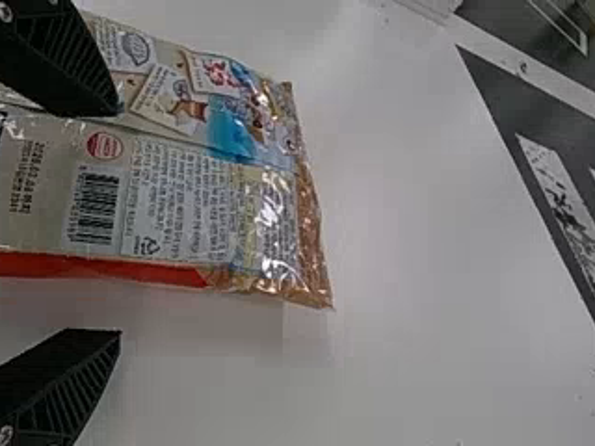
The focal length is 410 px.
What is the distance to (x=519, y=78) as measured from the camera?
3282 millimetres

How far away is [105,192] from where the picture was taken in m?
0.170

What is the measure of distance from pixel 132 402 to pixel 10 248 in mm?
82

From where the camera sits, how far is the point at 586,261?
215.7 cm

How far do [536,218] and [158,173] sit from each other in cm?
41.0

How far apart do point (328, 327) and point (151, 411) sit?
0.358 feet

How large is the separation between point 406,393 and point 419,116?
0.300 metres

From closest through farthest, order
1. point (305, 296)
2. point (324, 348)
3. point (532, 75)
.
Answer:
point (305, 296), point (324, 348), point (532, 75)

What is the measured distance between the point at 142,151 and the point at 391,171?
233 mm

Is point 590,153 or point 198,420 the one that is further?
point 590,153

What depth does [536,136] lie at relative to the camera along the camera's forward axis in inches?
109.11

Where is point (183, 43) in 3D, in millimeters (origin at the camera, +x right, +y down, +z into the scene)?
(-91, -143, 315)

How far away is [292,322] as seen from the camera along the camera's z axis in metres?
0.231

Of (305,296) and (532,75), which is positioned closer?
(305,296)

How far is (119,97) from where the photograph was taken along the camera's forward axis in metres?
0.194

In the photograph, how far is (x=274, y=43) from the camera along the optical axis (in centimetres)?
38.0

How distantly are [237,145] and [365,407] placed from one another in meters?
0.161

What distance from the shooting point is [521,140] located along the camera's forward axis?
260.4 centimetres

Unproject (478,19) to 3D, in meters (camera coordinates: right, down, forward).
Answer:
(1.590, -1.798, 3.648)

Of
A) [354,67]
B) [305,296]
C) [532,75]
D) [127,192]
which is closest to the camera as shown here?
[127,192]

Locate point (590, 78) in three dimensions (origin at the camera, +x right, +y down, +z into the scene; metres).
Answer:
(3.043, -1.506, 4.404)

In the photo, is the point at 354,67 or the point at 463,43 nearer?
the point at 354,67

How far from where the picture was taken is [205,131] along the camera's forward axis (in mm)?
212
